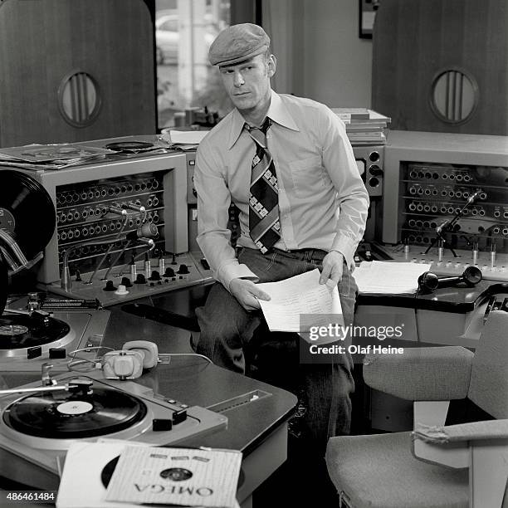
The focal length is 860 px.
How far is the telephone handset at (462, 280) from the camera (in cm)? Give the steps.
Edges: (417, 284), (482, 274)
Actual size across the view: about 21.1 cm
Size in pixels = sqrt((482 - 417)^2 + (284 - 274)^2) = 66 px
Depth = focal length * actual size / size in pixels = 860 * 21.1 / 66 = 274.9 cm
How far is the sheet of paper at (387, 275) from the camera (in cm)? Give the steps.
Edges: (354, 269), (428, 270)
Actual size across the view: about 24.7 cm
Size in pixels = sqrt((428 - 354)^2 + (270 - 269)^2) = 74 px
Depth = focal length * actual size / size in pixels = 860 * 24.7 / 74 = 287.1 cm
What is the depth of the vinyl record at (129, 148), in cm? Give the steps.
Edges: (106, 147), (154, 146)
Actual size across the view: about 18.2 cm
Size in pixels = sqrt((154 - 106)^2 + (147 - 146)^2) = 48 px
Depth = focal length * actual size / size in pixels = 860 * 18.2 / 48 = 326.1 cm
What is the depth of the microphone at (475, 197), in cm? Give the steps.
Edges: (467, 203), (482, 191)
Actual size across the view: about 7.1 cm
Size in pixels = sqrt((482 - 467)^2 + (203 - 191)^2) = 19 px
Depth = focal length * actual size / size in pixels = 860 * 7.1 / 19 = 321.4 cm
